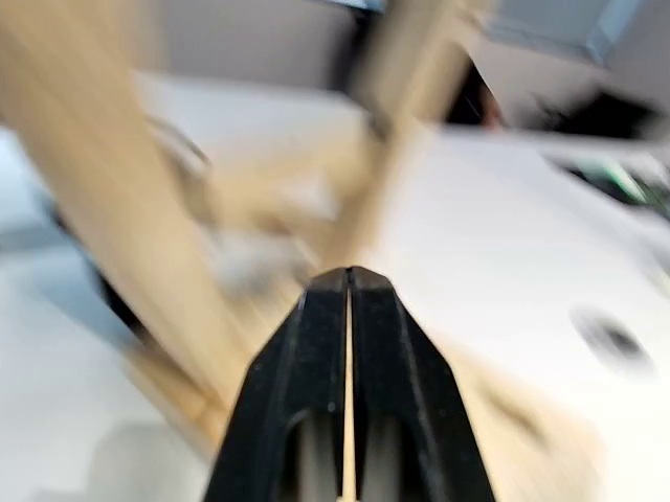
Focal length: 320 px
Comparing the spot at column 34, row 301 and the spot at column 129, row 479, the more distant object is the spot at column 34, row 301.
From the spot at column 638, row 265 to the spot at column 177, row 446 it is 521 mm.
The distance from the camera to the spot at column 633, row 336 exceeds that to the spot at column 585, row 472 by 103 mm.
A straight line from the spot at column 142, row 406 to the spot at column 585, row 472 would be 255 mm long.
